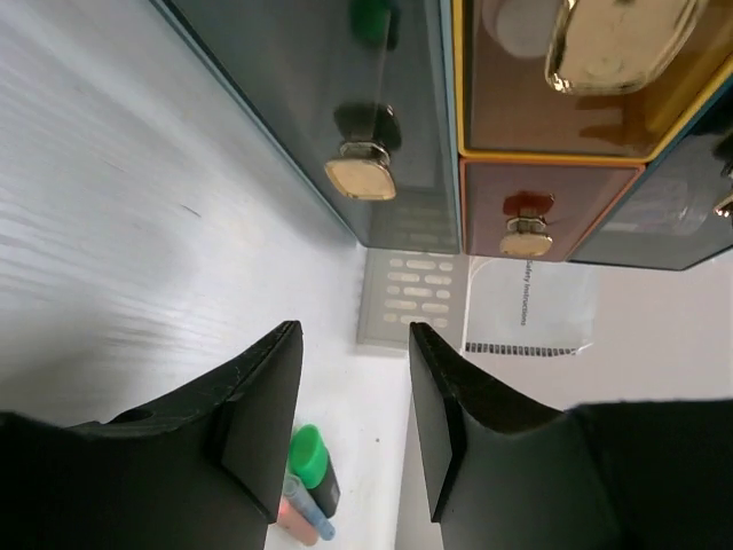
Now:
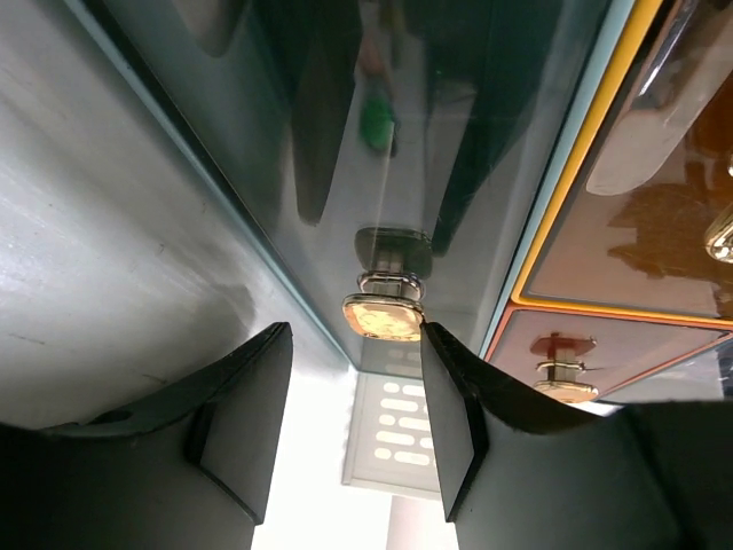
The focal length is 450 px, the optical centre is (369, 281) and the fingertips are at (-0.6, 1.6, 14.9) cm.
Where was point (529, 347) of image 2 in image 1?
[498, 207]
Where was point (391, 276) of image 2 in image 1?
[362, 142]
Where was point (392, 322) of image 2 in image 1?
[367, 182]
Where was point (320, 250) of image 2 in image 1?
[315, 129]
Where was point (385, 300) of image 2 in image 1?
[359, 163]
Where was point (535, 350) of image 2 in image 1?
[504, 210]
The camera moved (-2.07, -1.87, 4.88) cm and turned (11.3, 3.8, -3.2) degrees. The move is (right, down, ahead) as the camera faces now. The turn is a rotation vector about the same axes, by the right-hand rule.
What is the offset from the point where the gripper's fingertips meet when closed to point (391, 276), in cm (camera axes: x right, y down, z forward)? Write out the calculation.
Same point in image 1: (362, 142)
Lens distortion: small
Without the rotation = (362, 142) rotated by (-11.3, -3.8, 3.2) degrees = (338, 234)
Disparity in x = 338 - 391 = -53 px
Pixels from centre = 338 - 369 = -31 px
Depth = (focal length * move right - pixels from centre * move ahead) / disparity = (450 * (-2.07) - (-31) * 4.88) / (-53) = (-931.5 - (-151.28)) / (-53) = -780.22 / (-53) = 14.7 cm
Right of the camera = (x - centre x) * depth / focal length = (391 - 369) * 14.7 / 450 = 0.7 cm
Down from the camera = (y - centre y) * depth / focal length = (276 - 281) * 14.7 / 450 = -0.2 cm
From the fingertips = (right, down, depth) - fingertips = (0.7, -0.2, 14.7) - (-0.6, 1.6, 14.9) = (1.3, -1.8, -0.2) cm
Between the fingers? maybe
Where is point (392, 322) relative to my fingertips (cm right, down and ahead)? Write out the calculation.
Same point in image 1: (367, 182)
Lens distortion: small
Without the rotation = (367, 182) rotated by (-11.3, -3.8, 3.2) degrees = (340, 271)
Disparity in x = 340 - 392 = -52 px
Pixels from centre = 340 - 369 = -29 px
Depth = (focal length * move right - pixels from centre * move ahead) / disparity = (450 * (-2.07) - (-29) * 4.88) / (-52) = (-931.5 - (-141.52)) / (-52) = -789.98 / (-52) = 15.2 cm
Right of the camera = (x - centre x) * depth / focal length = (392 - 369) * 15.2 / 450 = 0.8 cm
Down from the camera = (y - centre y) * depth / focal length = (322 - 281) * 15.2 / 450 = 1.4 cm
From the fingertips = (right, down, depth) - fingertips = (0.8, 1.4, 15.2) - (-0.6, 1.6, 14.9) = (1.4, -0.2, 0.3) cm
Between the fingers? yes
